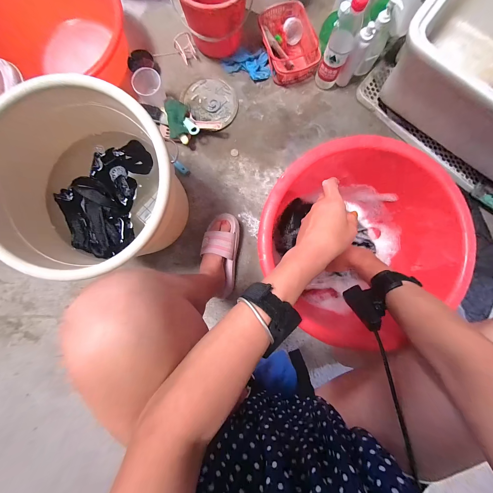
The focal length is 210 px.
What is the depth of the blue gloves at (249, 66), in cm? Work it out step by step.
Endpoints: (221, 65), (269, 65)
Real size ≈ 14.4 cm
Size in pixels = 269 - 221 = 48 px
Depth = focal length · real size / size in pixels = 210 · 14.4 / 48 = 63.0 cm
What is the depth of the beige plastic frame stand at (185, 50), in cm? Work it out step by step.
Endpoints: (178, 33), (189, 64)
Real size ≈ 9.7 cm
Size in pixels = √((189 - 178)² + (64 - 33)²) = 33 px
Depth = focal length · real size / size in pixels = 210 · 9.7 / 33 = 61.7 cm
